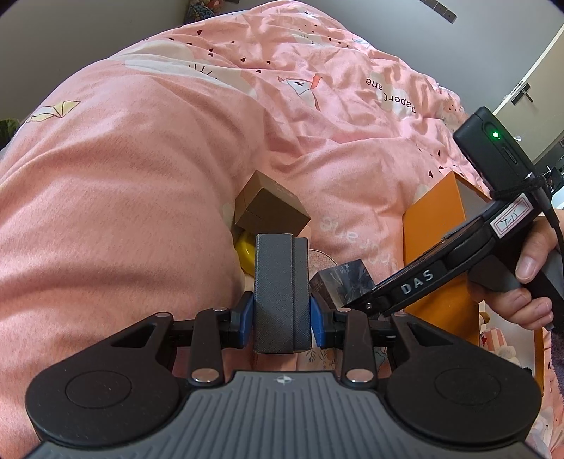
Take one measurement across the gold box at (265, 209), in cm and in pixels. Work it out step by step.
Actual span ≈ 7.3 cm
Edges: (239, 192), (299, 233)
Span in pixels = √((299 − 239)² + (233 − 192)²) = 73 px
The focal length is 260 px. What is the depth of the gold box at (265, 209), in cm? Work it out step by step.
Distance = focal length × actual span / span in pixels = 260 × 7.3 / 73 = 26.0 cm
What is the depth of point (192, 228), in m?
0.15
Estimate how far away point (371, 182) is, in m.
0.35
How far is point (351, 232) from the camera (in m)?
0.31
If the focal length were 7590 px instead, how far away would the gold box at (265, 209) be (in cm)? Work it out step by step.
Distance = focal length × actual span / span in pixels = 7590 × 7.3 / 73 = 759.0 cm
